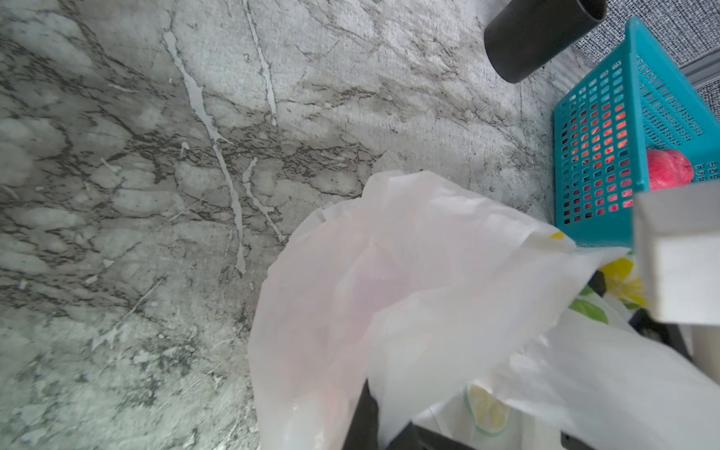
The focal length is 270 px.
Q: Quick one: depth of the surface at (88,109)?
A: 16.4 cm
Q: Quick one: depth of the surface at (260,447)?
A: 16.7 cm
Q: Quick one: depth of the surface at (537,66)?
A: 31.7 cm
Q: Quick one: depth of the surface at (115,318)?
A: 15.2 cm
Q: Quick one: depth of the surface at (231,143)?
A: 19.1 cm
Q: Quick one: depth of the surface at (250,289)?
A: 18.1 cm
